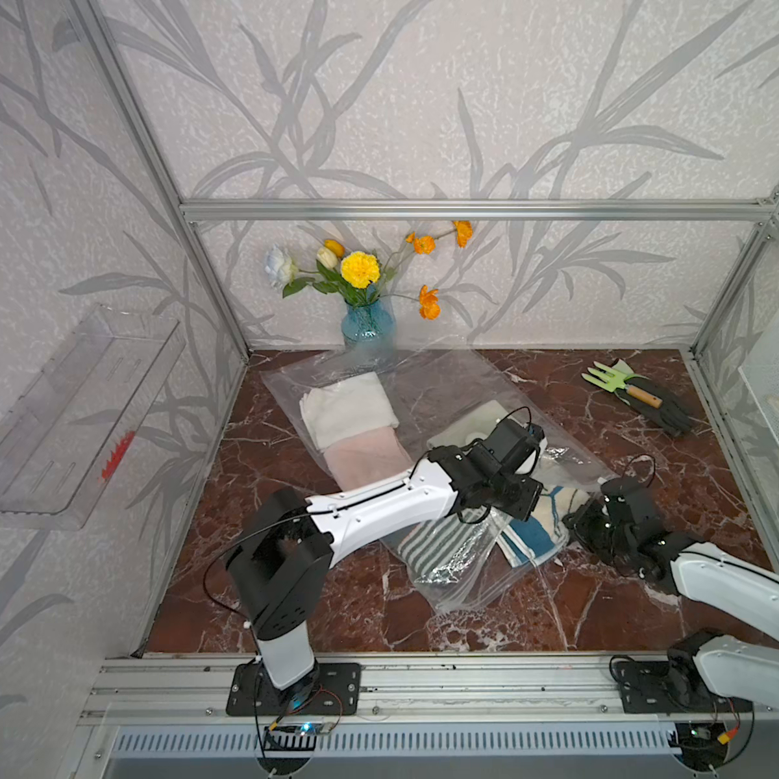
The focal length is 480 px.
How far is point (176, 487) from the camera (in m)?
0.989
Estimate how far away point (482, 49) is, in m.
0.776
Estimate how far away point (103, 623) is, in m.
0.785
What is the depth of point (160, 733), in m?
0.715
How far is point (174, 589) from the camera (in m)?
0.858
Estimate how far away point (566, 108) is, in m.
0.842
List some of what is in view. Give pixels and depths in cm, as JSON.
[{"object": "pink fluffy towel", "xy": [369, 456], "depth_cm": 100.6}, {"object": "blue glass vase", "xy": [364, 329], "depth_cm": 112.8}, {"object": "artificial flower bouquet", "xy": [358, 277], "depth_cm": 92.2}, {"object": "aluminium frame", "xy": [774, 219], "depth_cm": 95.6}, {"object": "green garden fork wooden handle", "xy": [635, 393], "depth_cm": 111.9}]
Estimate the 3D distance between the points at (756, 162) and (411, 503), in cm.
91.8
